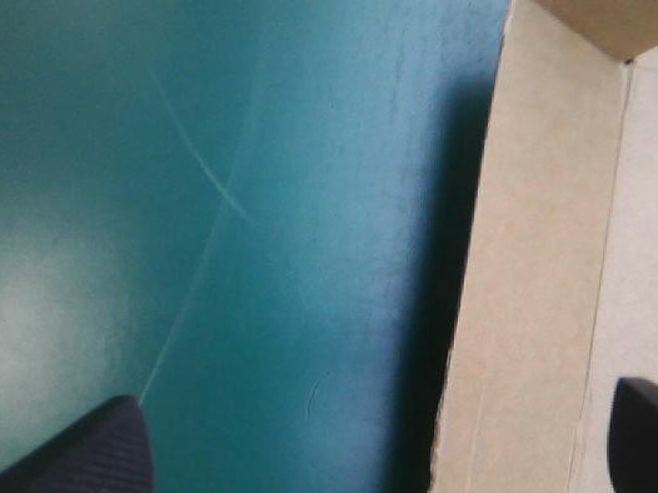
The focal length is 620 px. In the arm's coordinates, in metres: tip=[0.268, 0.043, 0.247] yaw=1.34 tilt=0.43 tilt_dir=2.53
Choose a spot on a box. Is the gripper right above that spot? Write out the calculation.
Box: at (622, 255)
Going straight down, the gripper lands at: (312, 349)
Gap right in the picture ≈ 0.162 m
Gap up in the picture ≈ 0.042 m
Picture right, in the arm's axes = (cos(yaw), sin(yaw)) = (cos(1.34), sin(1.34)) = (0.229, 0.973)
Picture up, in the arm's axes = (-sin(yaw), cos(yaw)) = (-0.973, 0.229)
Move = gap right × picture right + gap up × picture up = 0.162 × (0.229, 0.973) + 0.042 × (-0.973, 0.229) = (-0.004, 0.167) m
Goal = tip + move = (0.268, 0.043) + (-0.004, 0.167) = (0.264, 0.210) m
Length of the move = √((-0.004)² + 0.167²) = 0.167 m
Lined up (within 0.02 m)? 0.167 ≥ 0.02, so no
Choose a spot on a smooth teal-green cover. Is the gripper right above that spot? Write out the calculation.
Smooth teal-green cover: at (224, 187)
Going straight down, the gripper lands at: (312, 349)
Gap right in the picture ≈ -0.039 m
Gap up in the picture ≈ 0.079 m
Picture right, in the arm's axes = (cos(yaw), sin(yaw)) = (cos(1.34), sin(1.34)) = (0.229, 0.973)
Picture up, in the arm's axes = (-sin(yaw), cos(yaw)) = (-0.973, 0.229)
Move = gap right × picture right + gap up × picture up = -0.039 × (0.229, 0.973) + 0.079 × (-0.973, 0.229) = (-0.086, -0.020) m
Goal = tip + move = (0.268, 0.043) + (-0.086, -0.020) = (0.182, 0.023) m
Length of the move = √((-0.086)² + (-0.020)²) = 0.088 m
Lined up (within 0.02 m)? 0.088 ≥ 0.02, so no
